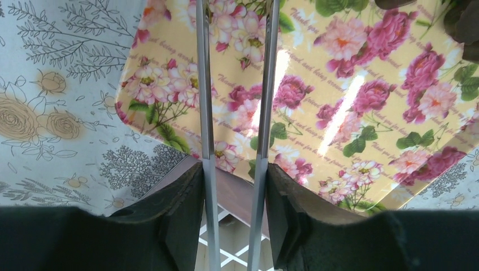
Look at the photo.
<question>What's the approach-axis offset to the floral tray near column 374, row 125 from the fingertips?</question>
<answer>68 mm</answer>
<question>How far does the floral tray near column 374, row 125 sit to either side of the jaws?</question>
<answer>124 mm to the right</answer>
